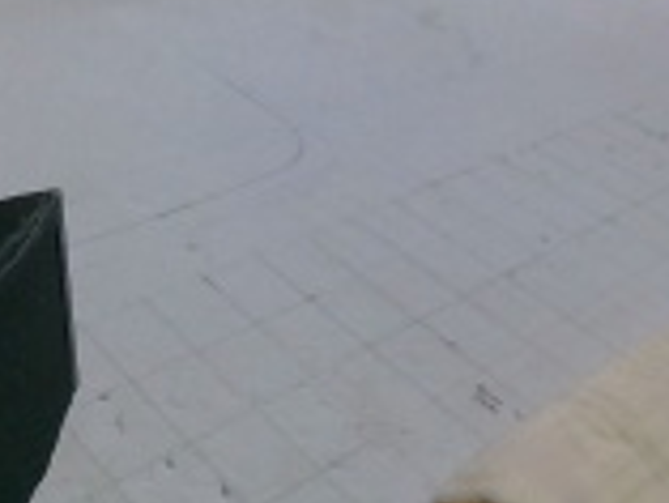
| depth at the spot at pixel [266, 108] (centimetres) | 35.4 |
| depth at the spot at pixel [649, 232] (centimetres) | 32.0 |
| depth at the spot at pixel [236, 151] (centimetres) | 32.5 |
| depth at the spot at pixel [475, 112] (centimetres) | 37.8 |
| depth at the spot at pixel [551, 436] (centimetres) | 20.8 |
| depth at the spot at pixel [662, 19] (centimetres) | 51.1 |
